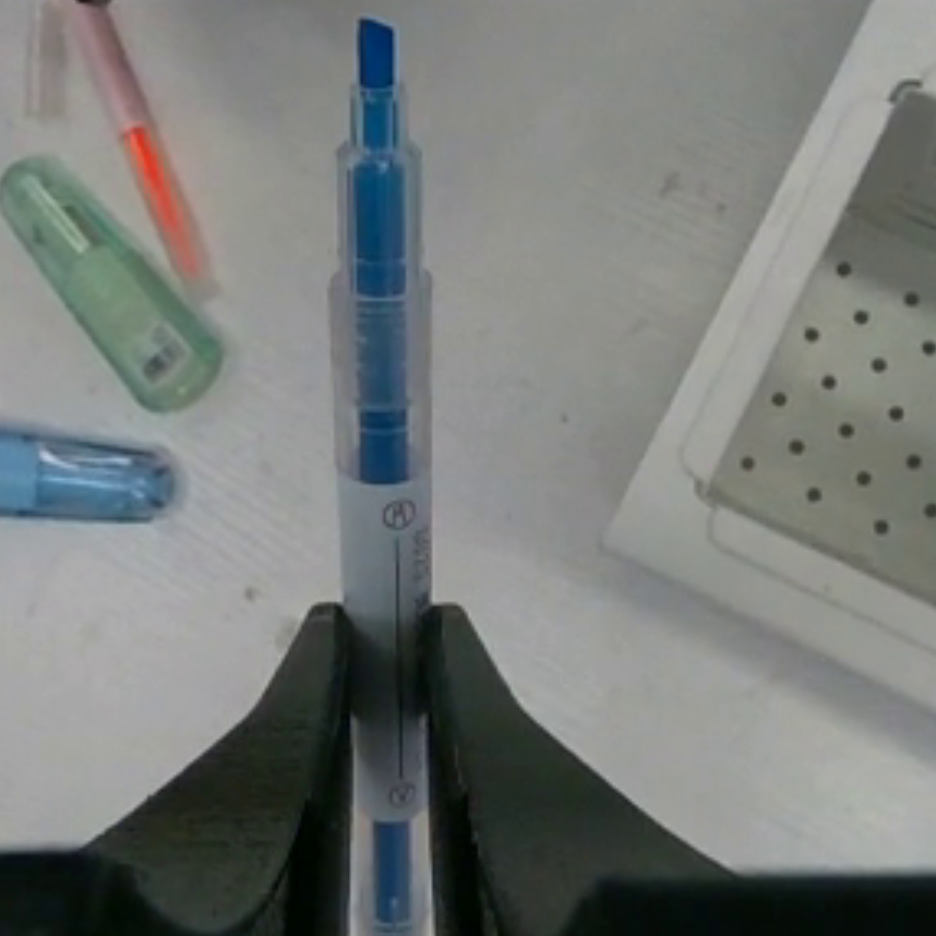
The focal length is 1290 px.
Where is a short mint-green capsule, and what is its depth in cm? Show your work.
Location: (112, 283)
Endpoints: (15, 161), (199, 395)
Span in pixels = √((199 - 15)² + (395 - 161)²) = 298 px
Physical span ≈ 8.6 cm
Distance from the camera = focal length · physical span / span in pixels = 1290 · 8.6 / 298 = 37.2 cm
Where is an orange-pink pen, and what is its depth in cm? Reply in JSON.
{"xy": [142, 145], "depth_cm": 36.3}
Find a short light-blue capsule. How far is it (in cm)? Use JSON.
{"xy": [31, 469], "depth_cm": 36.2}
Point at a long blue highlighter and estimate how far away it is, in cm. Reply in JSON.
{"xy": [374, 260], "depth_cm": 12.1}
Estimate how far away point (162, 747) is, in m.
0.37
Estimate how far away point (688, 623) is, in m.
0.34
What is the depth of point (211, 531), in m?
0.37
